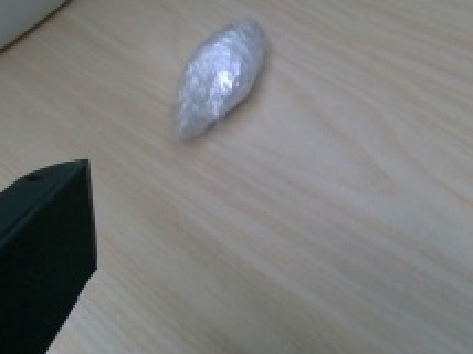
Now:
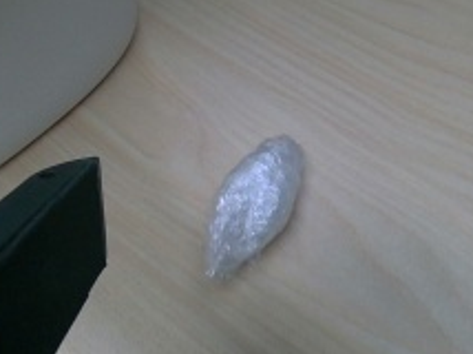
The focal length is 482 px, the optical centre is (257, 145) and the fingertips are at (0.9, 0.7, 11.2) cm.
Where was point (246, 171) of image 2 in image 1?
[213, 44]
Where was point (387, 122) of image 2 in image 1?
[343, 13]
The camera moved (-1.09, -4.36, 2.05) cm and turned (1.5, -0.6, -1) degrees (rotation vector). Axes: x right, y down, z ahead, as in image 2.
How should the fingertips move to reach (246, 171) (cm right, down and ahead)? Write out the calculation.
Same point in image 1: (213, 44)
Lens distortion: small
Corrected for the turn = (213, 44) rotated by (-1.5, 0.6, 1) degrees = (220, 56)
Shift in y = 56 - 171 = -115 px
Pixels from centre = 56 - 145 = -89 px
Depth = (focal length * move down - pixels from centre * move ahead) / shift = (482 * (-4.36) - (-89) * 2.05) / (-115) = (-2101.52 - (-182.45)) / (-115) = -1919.07 / (-115) = 16.7 cm
Right of the camera = (x - centre x) * depth / focal length = (246 - 257) * 16.7 / 482 = -0.4 cm
Down from the camera = (y - centre y) * depth / focal length = (171 - 145) * 16.7 / 482 = 0.9 cm
Offset = (right, down, depth) - fingertips = (-0.4, 0.9, 16.7) - (0.9, 0.7, 11.2) = (-1.3, 0.2, 5.5) cm
If I closed now, would that point be between the fingertips? no
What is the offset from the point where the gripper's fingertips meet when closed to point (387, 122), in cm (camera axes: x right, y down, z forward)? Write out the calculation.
Same point in image 1: (343, 13)
Lens distortion: small
Corrected for the turn = (343, 13) rotated by (-1.5, 0.6, 1) degrees = (350, 28)
Shift in y = 28 - 122 = -94 px
Pixels from centre = 28 - 145 = -117 px
Depth = (focal length * move down - pixels from centre * move ahead) / shift = (482 * (-4.36) - (-117) * 2.05) / (-94) = (-2101.52 - (-239.85)) / (-94) = -1861.67 / (-94) = 19.8 cm
Right of the camera = (x - centre x) * depth / focal length = (387 - 257) * 19.8 / 482 = 5.3 cm
Down from the camera = (y - centre y) * depth / focal length = (122 - 145) * 19.8 / 482 = -0.9 cm
Offset = (right, down, depth) - fingertips = (5.3, -0.9, 19.8) - (0.9, 0.7, 11.2) = (4.4, -1.6, 8.6) cm
If I closed now, would that point be between the fingertips? no
